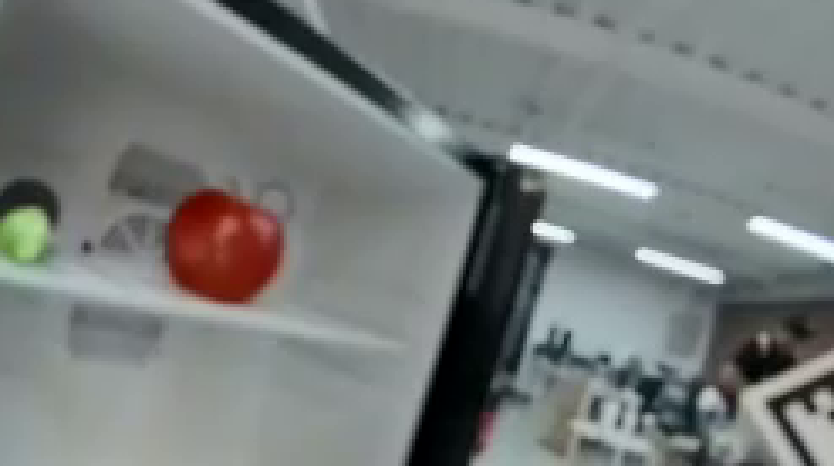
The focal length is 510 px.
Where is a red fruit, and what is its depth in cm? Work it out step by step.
Position in the image: (221, 241)
Edges: (170, 221), (275, 274)
Apparent size = √((275 − 170)² + (274 − 221)²) = 118 px
True size ≈ 7.5 cm
Depth = focal length × true size / apparent size = 510 × 7.5 / 118 = 32.4 cm
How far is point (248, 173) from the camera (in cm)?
49.4
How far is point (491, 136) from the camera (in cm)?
441.4
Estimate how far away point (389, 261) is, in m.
0.475
